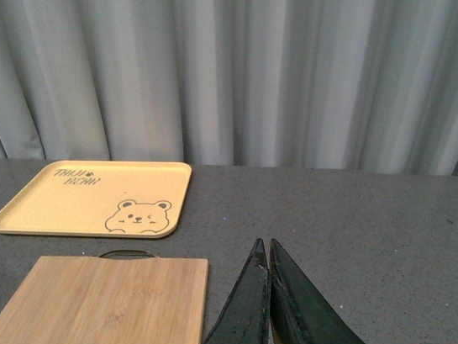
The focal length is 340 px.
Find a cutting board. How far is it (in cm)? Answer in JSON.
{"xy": [90, 313], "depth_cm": 38.9}
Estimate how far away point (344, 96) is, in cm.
63.1
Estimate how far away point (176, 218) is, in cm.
55.4
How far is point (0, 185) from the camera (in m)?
0.661
